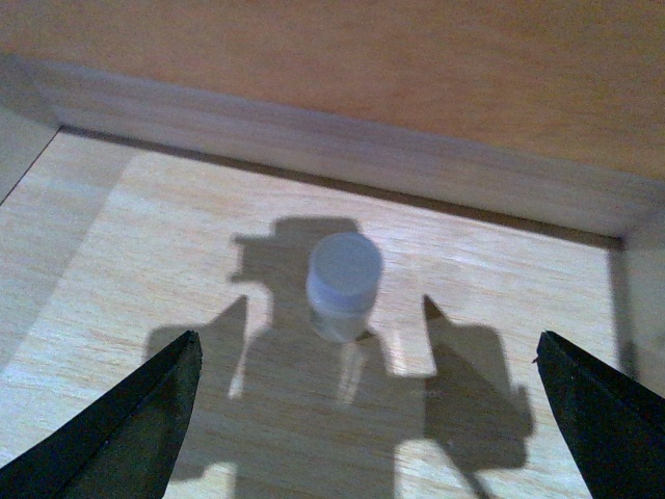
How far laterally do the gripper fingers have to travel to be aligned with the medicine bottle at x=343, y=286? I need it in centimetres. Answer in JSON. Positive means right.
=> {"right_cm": -0.5}
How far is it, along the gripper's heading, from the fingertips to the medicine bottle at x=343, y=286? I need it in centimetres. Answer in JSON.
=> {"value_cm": 3.8}
